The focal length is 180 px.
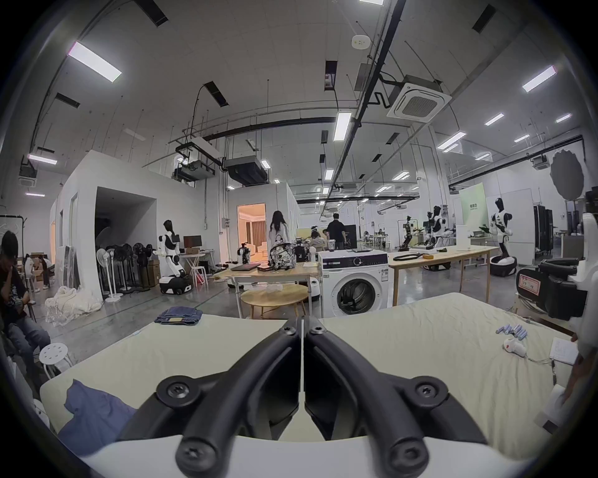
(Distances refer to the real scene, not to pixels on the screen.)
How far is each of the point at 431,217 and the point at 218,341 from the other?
5.681 meters

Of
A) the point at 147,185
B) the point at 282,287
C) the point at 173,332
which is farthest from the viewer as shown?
the point at 147,185

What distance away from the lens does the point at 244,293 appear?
6.147 ft

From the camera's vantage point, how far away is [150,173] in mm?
3432

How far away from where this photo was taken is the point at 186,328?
74.8 centimetres

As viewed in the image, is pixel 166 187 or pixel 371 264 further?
pixel 166 187

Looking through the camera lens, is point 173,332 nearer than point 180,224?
Yes

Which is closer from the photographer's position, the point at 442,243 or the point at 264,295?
the point at 264,295

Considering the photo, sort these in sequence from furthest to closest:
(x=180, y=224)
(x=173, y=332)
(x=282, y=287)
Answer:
(x=180, y=224) → (x=282, y=287) → (x=173, y=332)

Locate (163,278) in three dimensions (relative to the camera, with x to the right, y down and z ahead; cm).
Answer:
(-284.9, 81.1, 294.3)

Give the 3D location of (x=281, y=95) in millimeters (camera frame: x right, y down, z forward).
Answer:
(-526, -4153, 3997)

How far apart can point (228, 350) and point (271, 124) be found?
4271mm

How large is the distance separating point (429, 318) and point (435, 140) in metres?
7.582

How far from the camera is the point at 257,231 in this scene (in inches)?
261.68

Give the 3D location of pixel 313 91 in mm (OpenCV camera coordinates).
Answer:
(402, -4244, 3888)

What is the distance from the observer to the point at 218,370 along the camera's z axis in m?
0.479

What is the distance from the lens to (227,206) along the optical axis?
632.8cm

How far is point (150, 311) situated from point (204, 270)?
1.958 meters

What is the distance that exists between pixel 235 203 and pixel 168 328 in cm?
623.6

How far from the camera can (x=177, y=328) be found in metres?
0.725

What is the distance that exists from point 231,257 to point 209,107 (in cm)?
529.8

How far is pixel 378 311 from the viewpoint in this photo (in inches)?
36.39

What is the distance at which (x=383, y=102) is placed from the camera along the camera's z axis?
8.669 feet
